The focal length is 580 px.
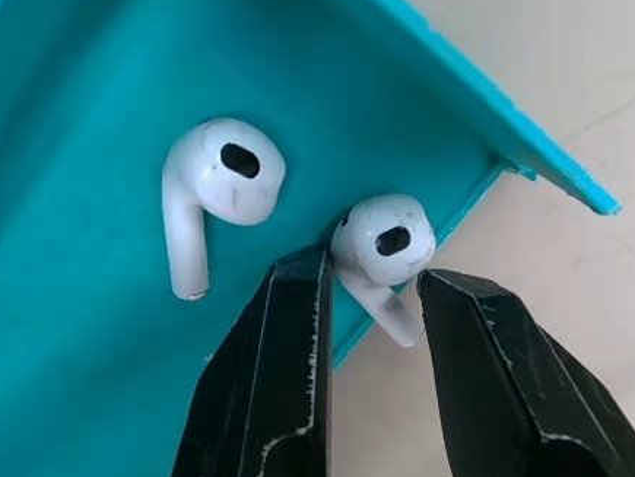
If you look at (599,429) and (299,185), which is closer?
(599,429)

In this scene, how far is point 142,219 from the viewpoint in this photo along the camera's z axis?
10.3cm

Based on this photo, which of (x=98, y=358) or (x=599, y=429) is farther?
(x=98, y=358)

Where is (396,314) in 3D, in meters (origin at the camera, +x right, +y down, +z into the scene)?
(0.014, 0.014, 0.103)

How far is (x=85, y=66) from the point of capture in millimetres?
90

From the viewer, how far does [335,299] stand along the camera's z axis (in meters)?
0.10

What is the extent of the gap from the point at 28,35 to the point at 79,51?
14 mm

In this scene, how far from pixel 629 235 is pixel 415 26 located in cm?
7.9

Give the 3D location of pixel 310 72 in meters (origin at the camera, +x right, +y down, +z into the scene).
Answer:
(-0.001, -0.027, 0.095)

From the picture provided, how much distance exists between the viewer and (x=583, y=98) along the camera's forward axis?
0.10 m

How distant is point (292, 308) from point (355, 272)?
0.02 metres

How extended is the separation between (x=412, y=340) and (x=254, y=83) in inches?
2.11

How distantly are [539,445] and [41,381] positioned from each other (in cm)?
9.5

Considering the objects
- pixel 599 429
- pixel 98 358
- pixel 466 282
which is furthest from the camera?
pixel 98 358

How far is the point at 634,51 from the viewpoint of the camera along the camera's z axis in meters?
0.10

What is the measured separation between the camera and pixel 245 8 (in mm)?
90

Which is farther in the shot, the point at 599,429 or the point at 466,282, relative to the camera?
the point at 466,282

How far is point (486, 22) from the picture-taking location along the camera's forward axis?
0.326 ft

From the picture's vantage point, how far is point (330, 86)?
96 mm

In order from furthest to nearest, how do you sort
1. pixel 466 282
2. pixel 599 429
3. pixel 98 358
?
pixel 98 358 → pixel 466 282 → pixel 599 429

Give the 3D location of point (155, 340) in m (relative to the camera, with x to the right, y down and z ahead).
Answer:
(-0.031, 0.020, 0.113)

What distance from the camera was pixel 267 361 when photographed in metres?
0.07
